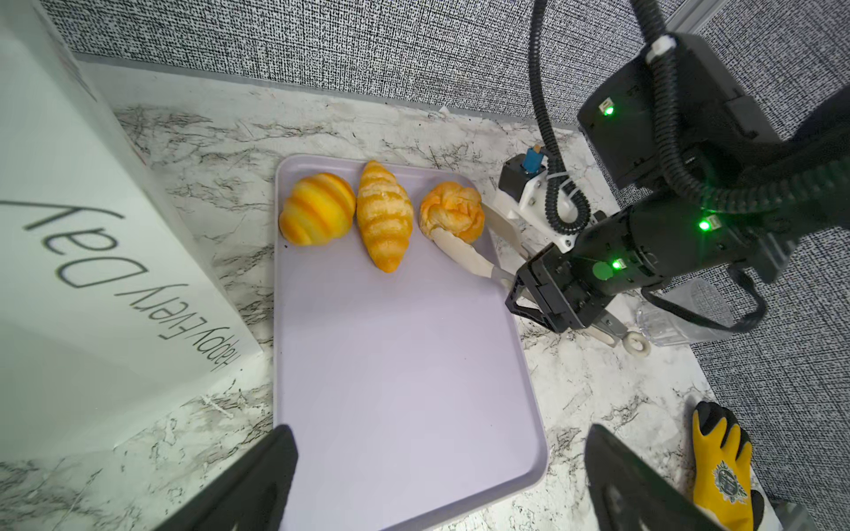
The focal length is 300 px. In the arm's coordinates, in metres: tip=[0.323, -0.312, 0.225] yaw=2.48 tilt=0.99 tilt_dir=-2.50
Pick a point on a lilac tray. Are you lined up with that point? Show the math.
Lilac tray: pixel (391, 367)
Where the gripper would land if it went straight down: (347, 437)
Gap right in the image ~ 0.037 m
Gap up in the image ~ 0.060 m
Image right, in the arm's axes = (cos(yaw), sin(yaw)) = (cos(2.48), sin(2.48)) = (-0.789, 0.614)
Image up, in the arm's axes = (-sin(yaw), cos(yaw)) = (-0.614, -0.789)
Move = gap right * image right + gap up * image up = 0.037 * (-0.789, 0.614) + 0.060 * (-0.614, -0.789) = (-0.066, -0.025) m
Target = tip + move = (0.323, -0.312) + (-0.066, -0.025) = (0.257, -0.337) m
Length of the move = sqrt((-0.066)**2 + (-0.025)**2) = 0.071 m
Lined up (within 0.02 m)? 0.071 >= 0.02, so no
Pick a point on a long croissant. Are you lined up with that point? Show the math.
Long croissant: pixel (384, 216)
Where the gripper would land if it went straight down: (347, 437)
Gap right in the image ~ 0.008 m
Gap up in the image ~ 0.204 m
Image right, in the arm's axes = (cos(yaw), sin(yaw)) = (cos(2.48), sin(2.48)) = (-0.789, 0.614)
Image up, in the arm's axes = (-sin(yaw), cos(yaw)) = (-0.614, -0.789)
Move = gap right * image right + gap up * image up = 0.008 * (-0.789, 0.614) + 0.204 * (-0.614, -0.789) = (-0.132, -0.156) m
Target = tip + move = (0.323, -0.312) + (-0.132, -0.156) = (0.191, -0.468) m
Length of the move = sqrt((-0.132)**2 + (-0.156)**2) = 0.204 m
Lined up (within 0.02 m)? 0.204 >= 0.02, so no
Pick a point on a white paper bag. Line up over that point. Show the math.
White paper bag: pixel (92, 230)
Where the gripper would land if it went straight down: (347, 437)
Gap right in the image ~ -0.105 m
Gap up in the image ~ 0.052 m
Image right, in the arm's axes = (cos(yaw), sin(yaw)) = (cos(2.48), sin(2.48)) = (-0.789, 0.614)
Image up, in the arm's axes = (-sin(yaw), cos(yaw)) = (-0.614, -0.789)
Move = gap right * image right + gap up * image up = -0.105 * (-0.789, 0.614) + 0.052 * (-0.614, -0.789) = (0.051, -0.105) m
Target = tip + move = (0.323, -0.312) + (0.051, -0.105) = (0.374, -0.417) m
Length of the move = sqrt(0.051**2 + (-0.105)**2) = 0.117 m
Already lined up (within 0.02 m)? 0.117 >= 0.02, so no
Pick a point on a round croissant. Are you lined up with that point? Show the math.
Round croissant: pixel (317, 209)
Where the gripper would land if it went straight down: (347, 437)
Gap right in the image ~ -0.060 m
Gap up in the image ~ 0.193 m
Image right, in the arm's axes = (cos(yaw), sin(yaw)) = (cos(2.48), sin(2.48)) = (-0.789, 0.614)
Image up, in the arm's axes = (-sin(yaw), cos(yaw)) = (-0.614, -0.789)
Move = gap right * image right + gap up * image up = -0.060 * (-0.789, 0.614) + 0.193 * (-0.614, -0.789) = (-0.071, -0.189) m
Target = tip + move = (0.323, -0.312) + (-0.071, -0.189) = (0.252, -0.501) m
Length of the move = sqrt((-0.071)**2 + (-0.189)**2) = 0.202 m
Lined up (within 0.02 m)? 0.202 >= 0.02, so no
